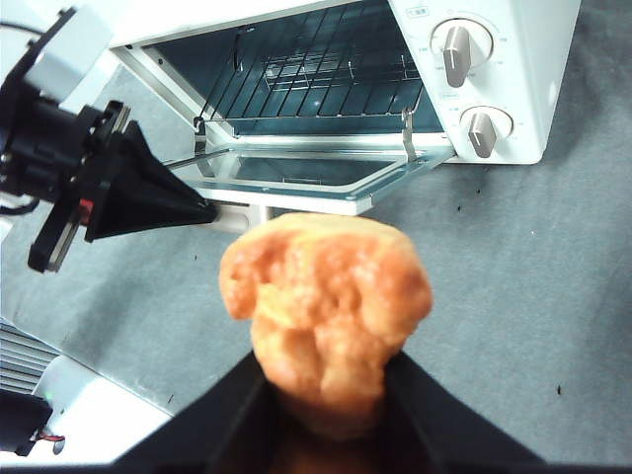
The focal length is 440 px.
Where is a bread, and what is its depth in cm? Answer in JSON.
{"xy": [327, 306], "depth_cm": 8.7}
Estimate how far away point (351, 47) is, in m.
0.493
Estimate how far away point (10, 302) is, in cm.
67.7
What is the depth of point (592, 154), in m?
0.355
